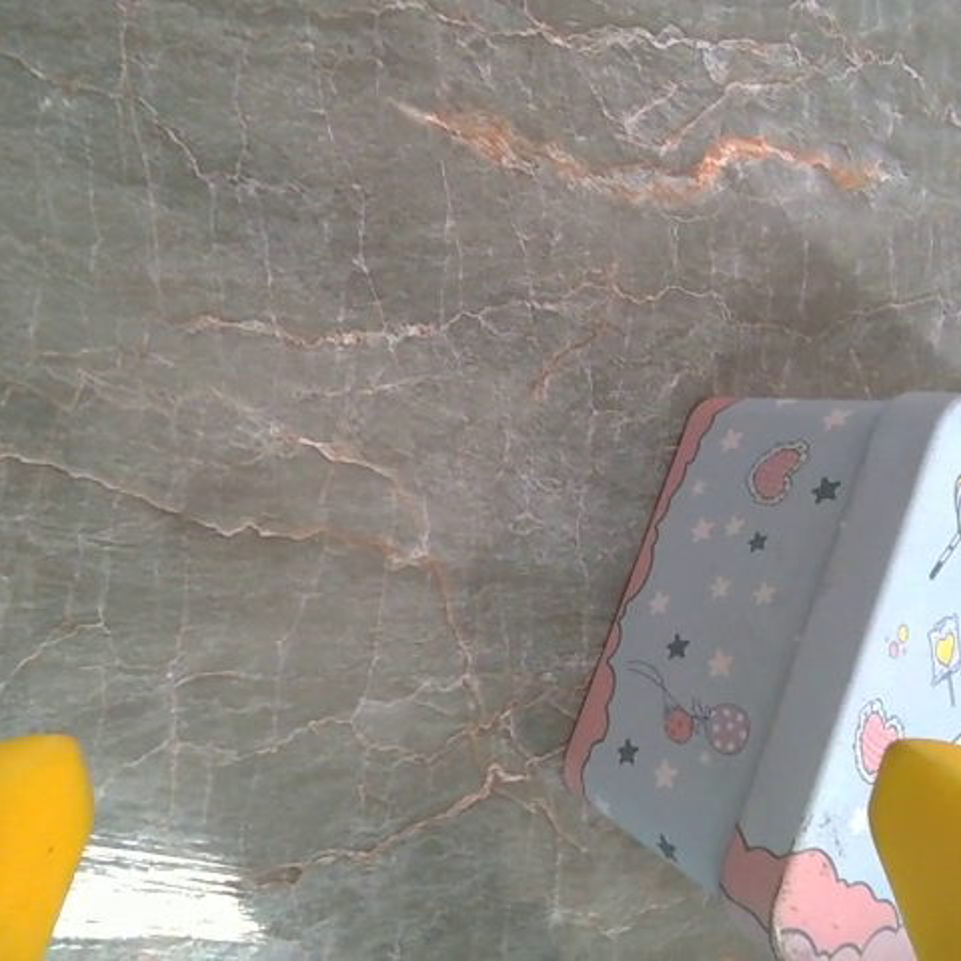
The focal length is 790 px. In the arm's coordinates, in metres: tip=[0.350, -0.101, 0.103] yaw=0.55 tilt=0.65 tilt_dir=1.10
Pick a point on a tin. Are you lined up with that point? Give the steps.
Tin: at (837, 659)
Where the gripper would land if lowered straight down: (251, 600)
Error right in the picture ≈ 0.101 m
Error up in the picture ≈ -0.014 m
Picture right, in the arm's axes = (cos(yaw), sin(yaw)) = (cos(0.55), sin(0.55)) = (0.853, 0.523)
Picture up, in the arm's axes = (-sin(yaw), cos(yaw)) = (-0.523, 0.853)
Move = error right · picture right + error up · picture up = 0.101 · (0.853, 0.523) + (-0.014) · (-0.523, 0.853) = (0.093, 0.041) m
New position = tip + move = (0.350, -0.101) + (0.093, 0.041) = (0.443, -0.060) m
Distance to move = √(0.093² + 0.041²) = 0.102 m
Lined up (within 0.02 m)? 0.102 ≥ 0.02, so no
